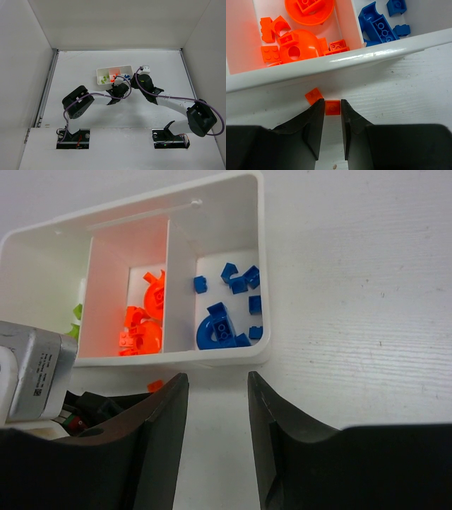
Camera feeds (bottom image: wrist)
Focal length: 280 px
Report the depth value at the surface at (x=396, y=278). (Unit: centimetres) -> 24.5 centimetres
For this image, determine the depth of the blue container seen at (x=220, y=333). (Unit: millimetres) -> 264 millimetres
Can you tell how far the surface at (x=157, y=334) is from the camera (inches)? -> 10.9 inches
